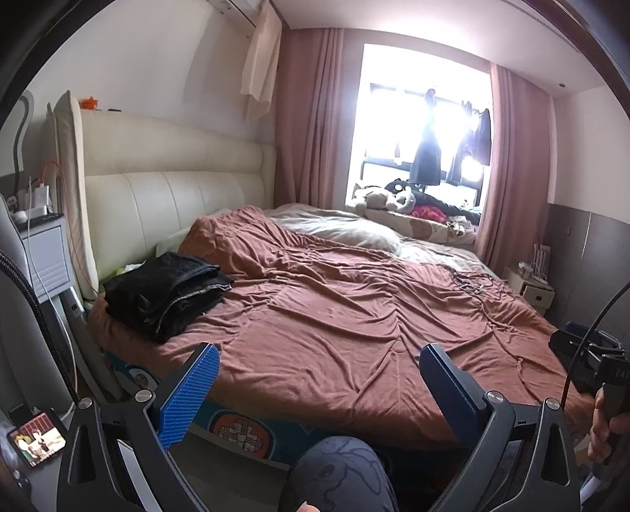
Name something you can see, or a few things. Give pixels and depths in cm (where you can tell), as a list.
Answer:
- wrinkled brown blanket (354,315): 71.3 cm
- cream headboard (173,193): 90.3 cm
- phone (37,439)
- bedside stand (43,252)

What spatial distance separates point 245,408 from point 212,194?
1131 mm

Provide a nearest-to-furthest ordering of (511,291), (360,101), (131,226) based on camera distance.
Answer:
(131,226) → (511,291) → (360,101)

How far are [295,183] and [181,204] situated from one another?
3.624 ft

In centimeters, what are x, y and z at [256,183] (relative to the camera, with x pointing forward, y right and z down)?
(171.7, -44.5, -67.7)

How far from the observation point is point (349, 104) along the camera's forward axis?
63.00 inches

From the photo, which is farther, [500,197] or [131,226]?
[500,197]

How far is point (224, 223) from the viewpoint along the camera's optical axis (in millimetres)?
960

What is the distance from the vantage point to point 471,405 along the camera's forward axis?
67mm

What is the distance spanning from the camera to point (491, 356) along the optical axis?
0.528 meters

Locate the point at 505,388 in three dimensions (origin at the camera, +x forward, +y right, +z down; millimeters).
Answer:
(404, 464, 283)

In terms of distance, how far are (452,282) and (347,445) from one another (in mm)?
954

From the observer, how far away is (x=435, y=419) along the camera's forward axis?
0.349 metres

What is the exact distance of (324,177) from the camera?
1815mm

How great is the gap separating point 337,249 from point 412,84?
82.40 inches

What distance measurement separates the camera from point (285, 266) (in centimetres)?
96.5

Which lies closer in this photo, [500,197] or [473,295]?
[473,295]

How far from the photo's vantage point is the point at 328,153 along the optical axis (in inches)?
68.15
